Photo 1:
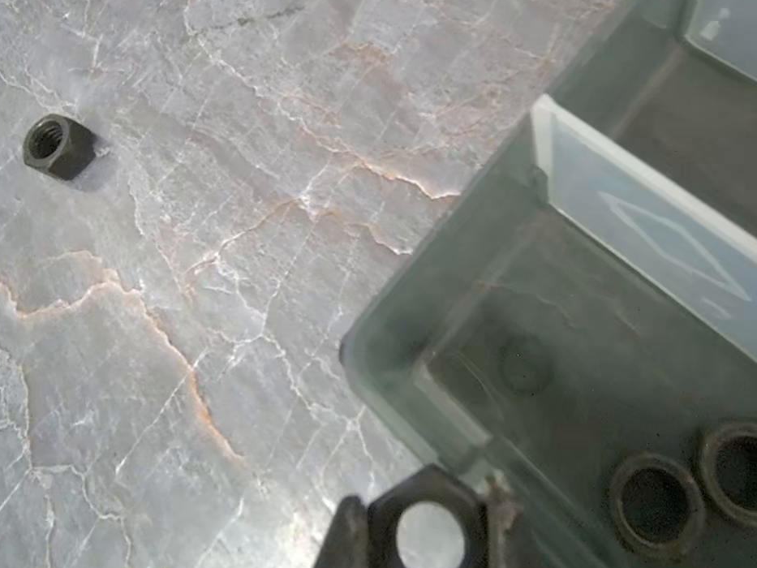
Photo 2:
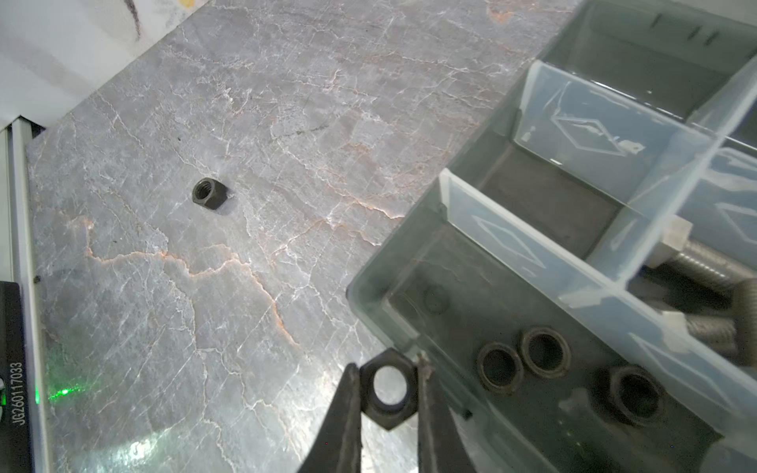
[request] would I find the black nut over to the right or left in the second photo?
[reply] Left
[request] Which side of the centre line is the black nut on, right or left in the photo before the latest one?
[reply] Left
